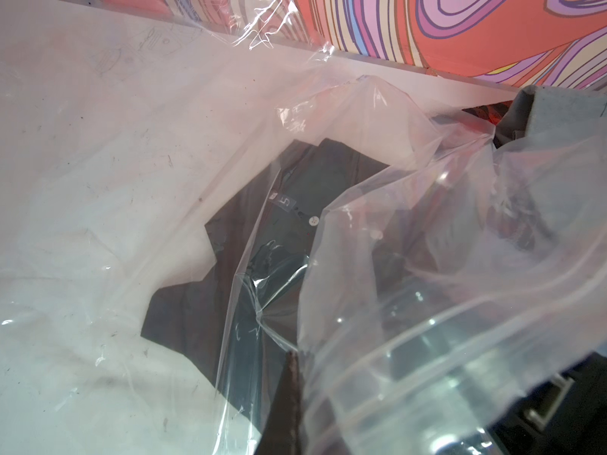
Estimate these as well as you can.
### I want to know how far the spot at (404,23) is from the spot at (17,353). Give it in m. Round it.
0.63 metres

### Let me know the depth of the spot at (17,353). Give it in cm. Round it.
22 centimetres

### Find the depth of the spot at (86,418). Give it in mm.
220 millimetres

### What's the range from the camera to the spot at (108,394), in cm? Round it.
23 centimetres

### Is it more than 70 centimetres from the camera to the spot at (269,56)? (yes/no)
no

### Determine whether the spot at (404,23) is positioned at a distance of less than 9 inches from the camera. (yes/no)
no

